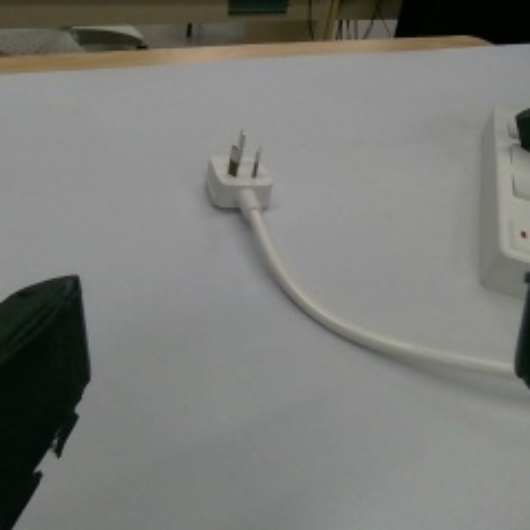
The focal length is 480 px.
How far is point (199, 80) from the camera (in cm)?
41.8
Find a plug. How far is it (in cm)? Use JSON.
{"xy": [239, 182], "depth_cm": 27.4}
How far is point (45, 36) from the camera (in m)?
1.759
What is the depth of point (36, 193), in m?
0.275
